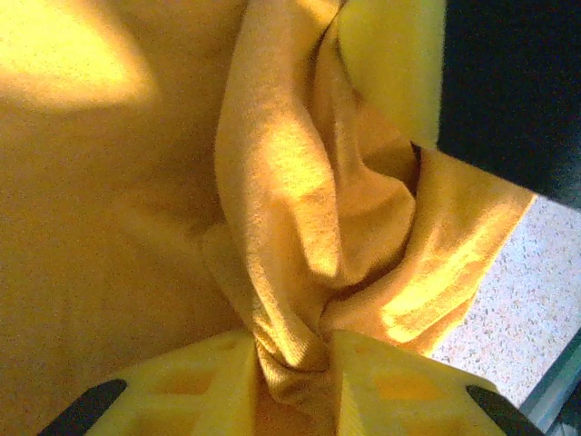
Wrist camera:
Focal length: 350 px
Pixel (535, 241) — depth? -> 26.7 centimeters
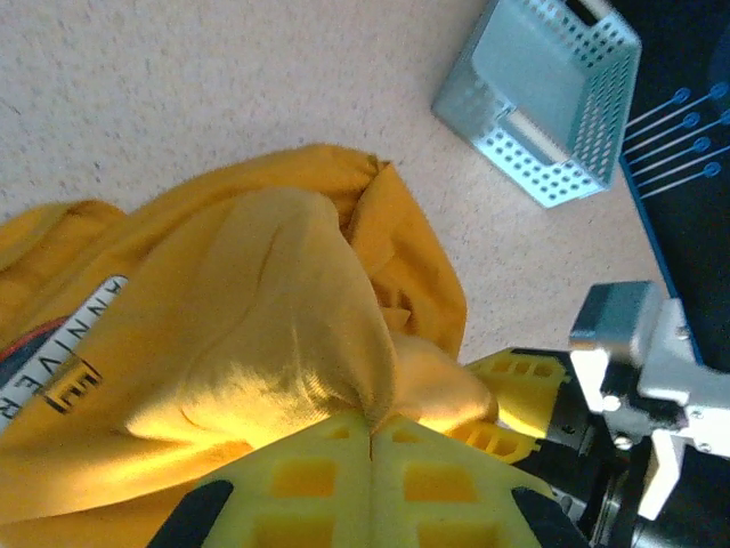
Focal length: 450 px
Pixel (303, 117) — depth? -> 41.9 centimeters
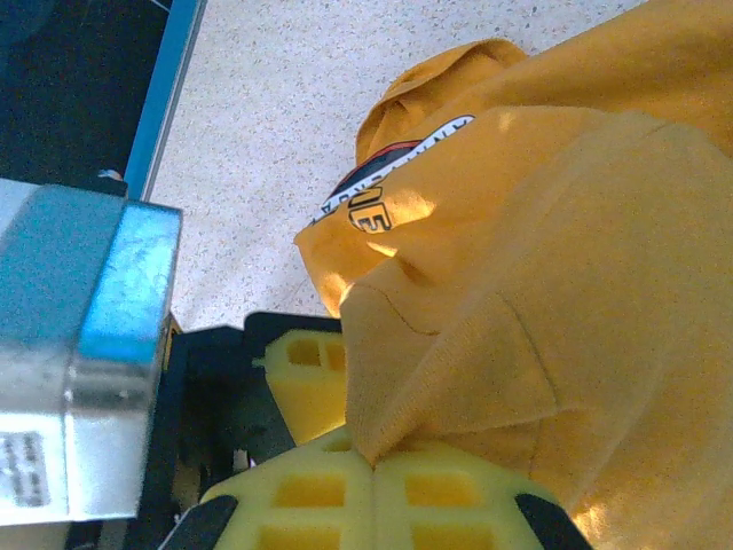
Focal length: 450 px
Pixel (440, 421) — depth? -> 8.1 centimeters
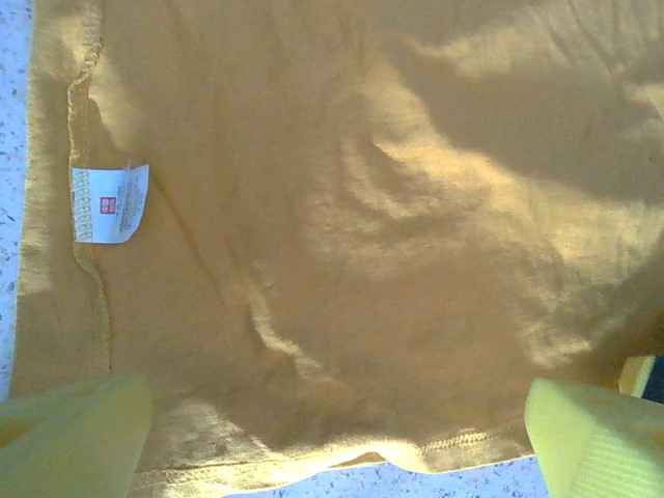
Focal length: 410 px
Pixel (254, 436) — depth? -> 18.3 centimeters
